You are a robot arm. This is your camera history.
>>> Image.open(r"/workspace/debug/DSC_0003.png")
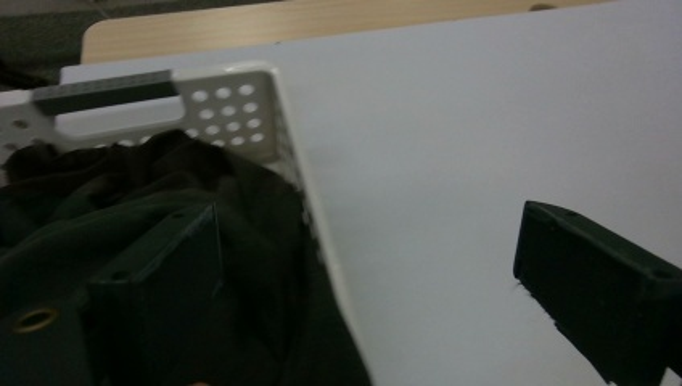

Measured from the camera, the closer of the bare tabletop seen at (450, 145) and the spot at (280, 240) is the spot at (280, 240).
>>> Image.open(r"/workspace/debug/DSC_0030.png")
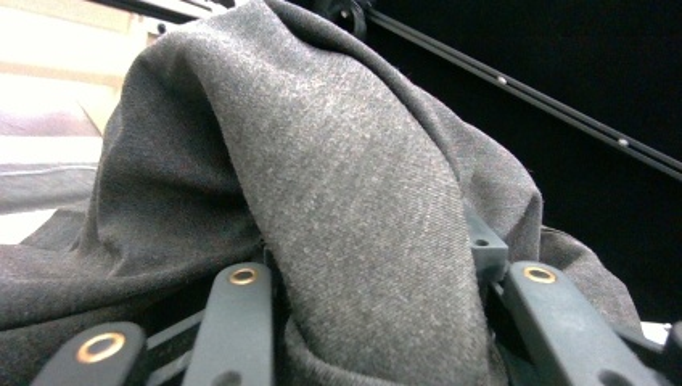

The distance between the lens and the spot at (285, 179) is 0.069 m.
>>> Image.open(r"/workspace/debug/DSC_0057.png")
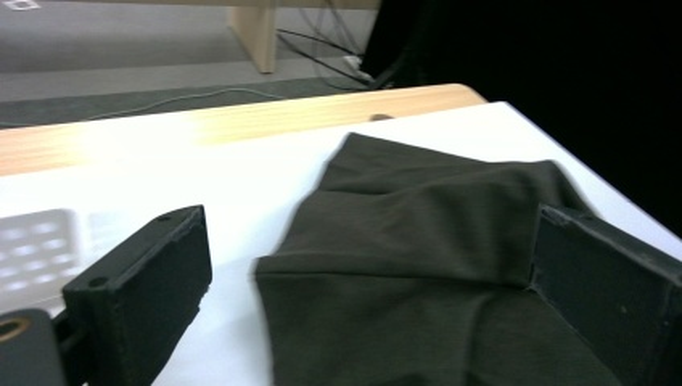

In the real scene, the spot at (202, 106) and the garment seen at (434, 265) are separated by 1.522 m, point to point.
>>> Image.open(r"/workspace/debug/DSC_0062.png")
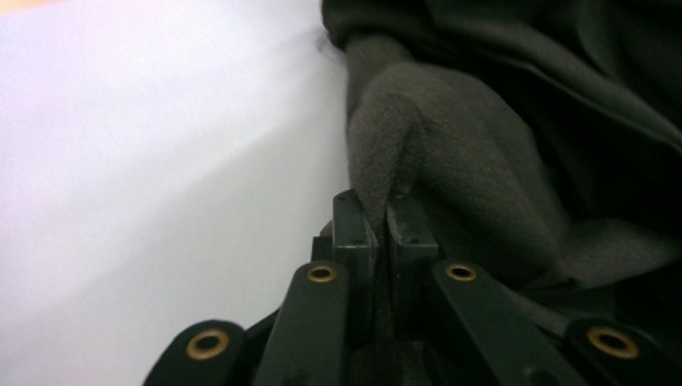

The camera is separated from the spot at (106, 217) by 0.205 m.
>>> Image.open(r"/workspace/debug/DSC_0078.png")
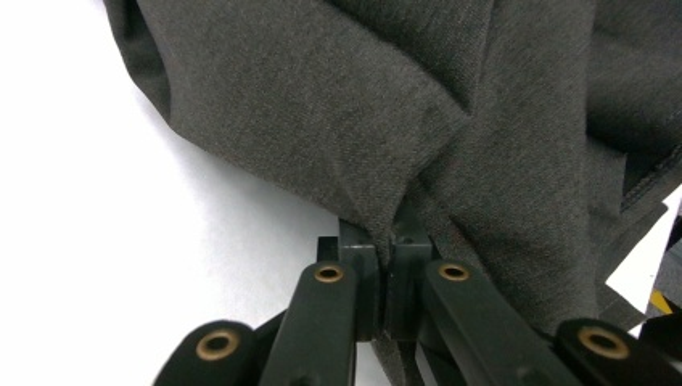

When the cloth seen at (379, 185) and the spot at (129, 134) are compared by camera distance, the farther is the spot at (129, 134).
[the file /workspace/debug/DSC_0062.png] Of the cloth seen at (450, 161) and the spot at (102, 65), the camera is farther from the spot at (102, 65).
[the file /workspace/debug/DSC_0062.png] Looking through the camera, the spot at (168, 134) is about 0.242 m away.
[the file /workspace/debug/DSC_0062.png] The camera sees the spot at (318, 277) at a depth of 0.073 m.
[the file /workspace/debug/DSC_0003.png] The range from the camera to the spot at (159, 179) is 0.223 m.
